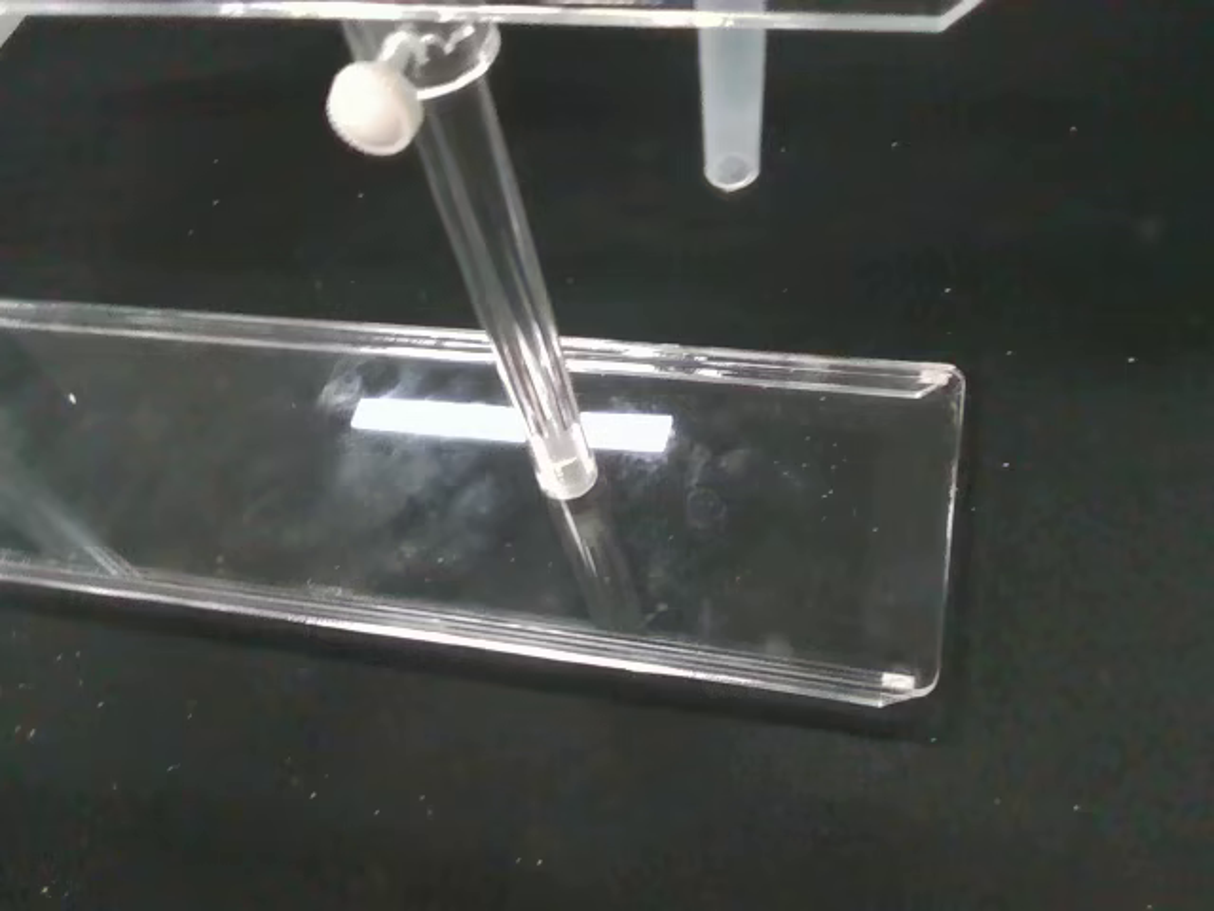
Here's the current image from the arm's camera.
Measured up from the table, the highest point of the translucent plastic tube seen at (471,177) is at 13.2cm.
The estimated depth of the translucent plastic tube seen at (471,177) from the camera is 21.9cm.
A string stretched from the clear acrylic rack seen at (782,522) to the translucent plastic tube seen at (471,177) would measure 12.5cm.
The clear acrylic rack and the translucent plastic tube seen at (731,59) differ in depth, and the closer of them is the translucent plastic tube.
